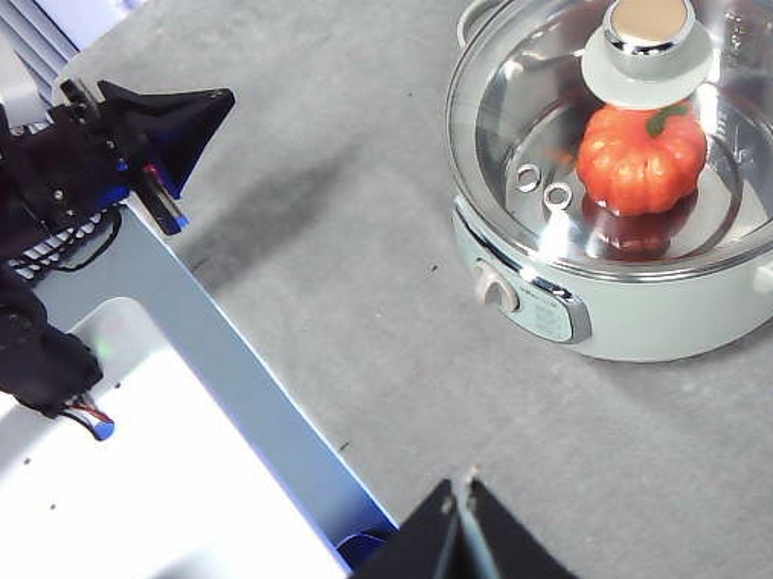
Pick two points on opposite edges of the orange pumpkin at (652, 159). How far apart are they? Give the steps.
Real span: about 7.8 cm
Edges: (578, 162), (704, 157)
Span in the image = sqrt((704 - 578)^2 + (162 - 157)^2) = 126 px
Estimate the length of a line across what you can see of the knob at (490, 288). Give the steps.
Real span: about 3.7 cm
Edges: (472, 270), (513, 311)
Span in the image = sqrt((513 - 472)^2 + (311 - 270)^2) = 58 px
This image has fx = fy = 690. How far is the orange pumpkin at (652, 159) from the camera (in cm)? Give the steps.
Distance = focal length * real span / span in the image = 690 * 7.8 / 126 = 42.7 cm
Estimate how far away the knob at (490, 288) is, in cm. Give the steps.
Distance = focal length * real span / span in the image = 690 * 3.7 / 58 = 44.0 cm
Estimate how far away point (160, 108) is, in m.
0.463
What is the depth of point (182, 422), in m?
0.539
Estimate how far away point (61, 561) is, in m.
0.515
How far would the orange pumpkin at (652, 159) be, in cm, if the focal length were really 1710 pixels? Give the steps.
Distance = focal length * real span / span in the image = 1710 * 7.8 / 126 = 105.9 cm
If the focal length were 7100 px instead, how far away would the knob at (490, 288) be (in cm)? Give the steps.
Distance = focal length * real span / span in the image = 7100 * 3.7 / 58 = 452.9 cm
